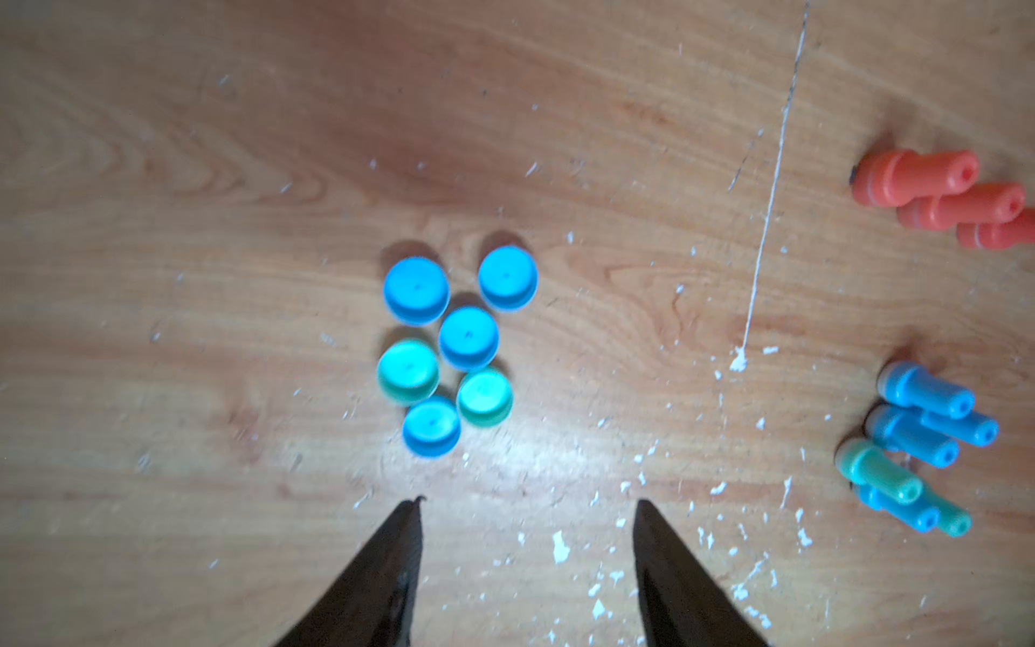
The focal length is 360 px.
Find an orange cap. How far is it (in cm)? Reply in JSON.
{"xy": [896, 176], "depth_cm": 17.8}
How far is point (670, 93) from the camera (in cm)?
16.3
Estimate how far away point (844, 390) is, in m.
0.226
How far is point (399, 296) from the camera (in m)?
0.152
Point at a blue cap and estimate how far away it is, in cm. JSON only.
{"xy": [415, 284], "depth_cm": 15.2}
